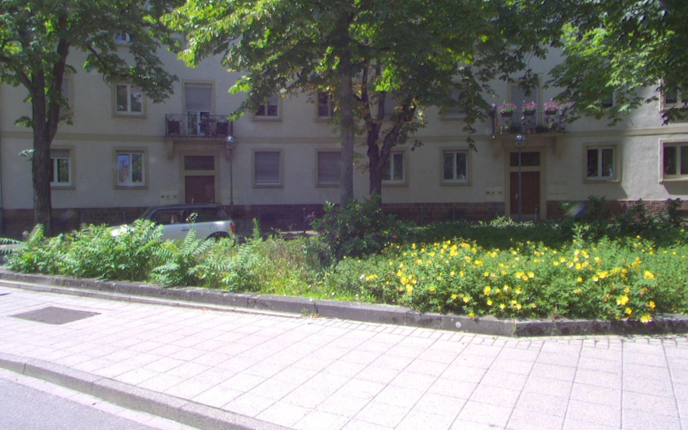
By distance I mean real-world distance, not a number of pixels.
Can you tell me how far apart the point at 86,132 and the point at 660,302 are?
2145 centimetres

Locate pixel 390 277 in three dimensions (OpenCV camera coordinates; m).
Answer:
(0.54, 0.70, 6.04)

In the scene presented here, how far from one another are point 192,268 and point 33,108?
17088 mm

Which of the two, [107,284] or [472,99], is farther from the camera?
[472,99]

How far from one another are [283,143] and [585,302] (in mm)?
19863

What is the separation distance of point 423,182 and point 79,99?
1594cm

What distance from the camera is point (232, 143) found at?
20654 mm

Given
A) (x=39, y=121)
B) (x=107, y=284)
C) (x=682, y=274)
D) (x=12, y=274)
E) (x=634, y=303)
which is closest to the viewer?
(x=634, y=303)

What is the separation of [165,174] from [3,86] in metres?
7.38

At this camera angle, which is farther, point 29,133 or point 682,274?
point 29,133

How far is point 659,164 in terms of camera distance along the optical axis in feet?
76.9

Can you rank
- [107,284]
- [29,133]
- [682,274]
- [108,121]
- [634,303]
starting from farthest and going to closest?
[108,121]
[29,133]
[107,284]
[682,274]
[634,303]

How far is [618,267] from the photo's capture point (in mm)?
5434

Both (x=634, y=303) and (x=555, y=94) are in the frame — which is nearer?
(x=634, y=303)

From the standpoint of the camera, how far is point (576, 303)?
5.07 meters

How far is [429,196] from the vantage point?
24.7 metres

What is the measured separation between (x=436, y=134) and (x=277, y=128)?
761cm

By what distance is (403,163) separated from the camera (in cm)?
2479

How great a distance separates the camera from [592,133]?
23978mm

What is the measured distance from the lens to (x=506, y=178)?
24574mm

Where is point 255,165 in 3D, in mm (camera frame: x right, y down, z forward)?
(-4200, -2239, 23644)

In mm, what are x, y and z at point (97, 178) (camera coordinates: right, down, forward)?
(-10725, -1539, 21088)

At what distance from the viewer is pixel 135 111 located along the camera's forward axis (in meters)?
21.9
